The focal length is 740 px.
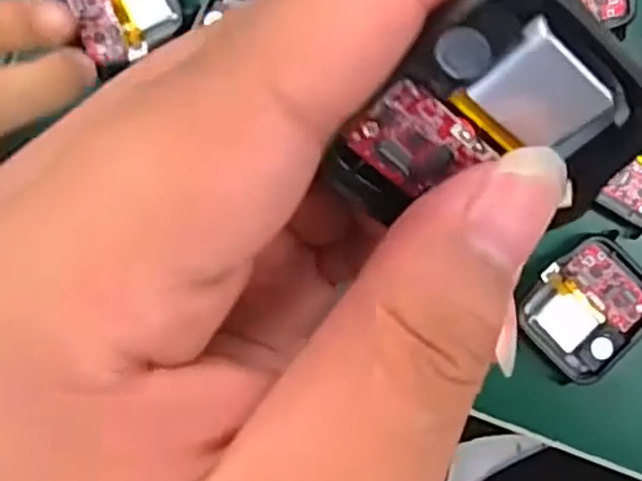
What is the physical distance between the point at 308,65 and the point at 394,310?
1.34 inches

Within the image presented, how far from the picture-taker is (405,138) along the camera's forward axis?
106 mm

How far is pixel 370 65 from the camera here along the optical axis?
8.9cm

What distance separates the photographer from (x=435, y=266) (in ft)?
0.327

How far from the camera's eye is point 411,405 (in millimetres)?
96

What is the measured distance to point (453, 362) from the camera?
99mm

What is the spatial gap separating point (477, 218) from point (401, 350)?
21mm

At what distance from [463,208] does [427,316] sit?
0.016 m

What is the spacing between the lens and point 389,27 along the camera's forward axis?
0.087 m

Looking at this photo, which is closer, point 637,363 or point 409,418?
point 409,418

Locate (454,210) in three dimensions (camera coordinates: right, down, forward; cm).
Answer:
(1.8, -0.4, 10.1)

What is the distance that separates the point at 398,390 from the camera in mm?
96

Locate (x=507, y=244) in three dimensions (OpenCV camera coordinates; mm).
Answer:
(26, 1, 102)

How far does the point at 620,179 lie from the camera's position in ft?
0.774

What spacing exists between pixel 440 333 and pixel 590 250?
0.158m

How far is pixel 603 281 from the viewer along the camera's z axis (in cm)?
23.8

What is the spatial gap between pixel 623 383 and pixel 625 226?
0.184ft

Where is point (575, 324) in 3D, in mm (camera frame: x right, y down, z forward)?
(85, 29, 242)
